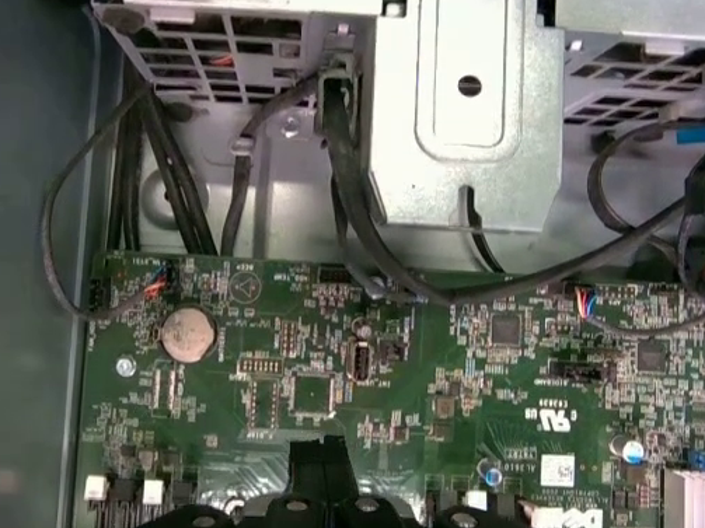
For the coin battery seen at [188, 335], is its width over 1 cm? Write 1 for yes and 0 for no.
1
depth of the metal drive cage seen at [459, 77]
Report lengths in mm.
138
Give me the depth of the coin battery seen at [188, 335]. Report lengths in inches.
8.2
